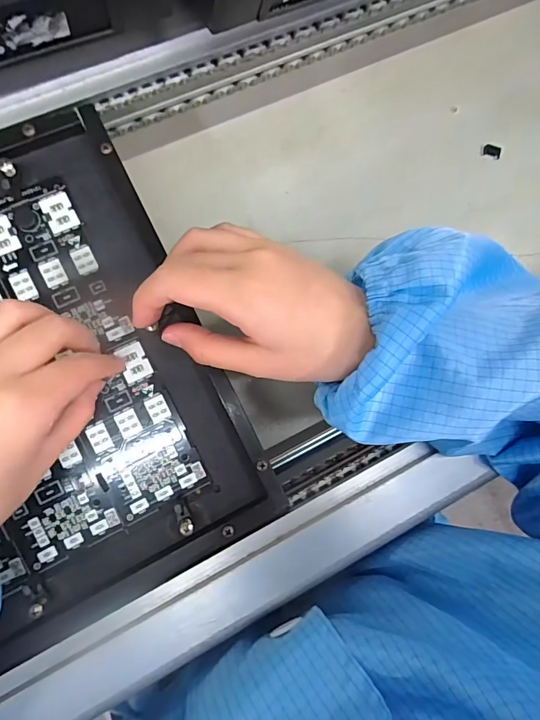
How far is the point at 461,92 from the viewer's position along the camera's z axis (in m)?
0.41

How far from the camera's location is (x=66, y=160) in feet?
0.83

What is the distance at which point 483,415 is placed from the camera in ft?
0.66

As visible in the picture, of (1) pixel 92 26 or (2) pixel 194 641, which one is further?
(2) pixel 194 641

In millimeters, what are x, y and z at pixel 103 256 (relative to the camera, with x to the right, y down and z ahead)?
(-100, -62, 255)

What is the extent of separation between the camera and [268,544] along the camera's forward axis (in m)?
0.26

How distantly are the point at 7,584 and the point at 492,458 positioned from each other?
296 mm

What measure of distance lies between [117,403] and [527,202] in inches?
17.51

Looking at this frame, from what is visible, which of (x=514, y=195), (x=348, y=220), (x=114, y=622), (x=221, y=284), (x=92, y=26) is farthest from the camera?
(x=514, y=195)

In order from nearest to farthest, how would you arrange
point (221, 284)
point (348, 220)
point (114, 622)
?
point (221, 284), point (114, 622), point (348, 220)

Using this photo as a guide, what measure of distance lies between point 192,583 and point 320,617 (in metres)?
0.08

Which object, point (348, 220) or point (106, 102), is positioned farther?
point (348, 220)

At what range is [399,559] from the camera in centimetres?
26.7

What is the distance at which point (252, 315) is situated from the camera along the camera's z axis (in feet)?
0.62

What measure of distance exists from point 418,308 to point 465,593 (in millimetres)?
179

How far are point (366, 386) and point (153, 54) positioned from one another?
9.49 inches

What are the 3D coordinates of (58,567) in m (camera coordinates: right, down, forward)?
(-0.122, 0.120, 0.244)

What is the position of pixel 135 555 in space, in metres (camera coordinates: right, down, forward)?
(-0.080, 0.116, 0.250)

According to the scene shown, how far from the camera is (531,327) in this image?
8.43 inches

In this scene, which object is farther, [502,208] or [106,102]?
[502,208]

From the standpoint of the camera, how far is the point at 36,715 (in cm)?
23.3

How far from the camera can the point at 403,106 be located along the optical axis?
410 millimetres

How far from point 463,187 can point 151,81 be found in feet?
1.00
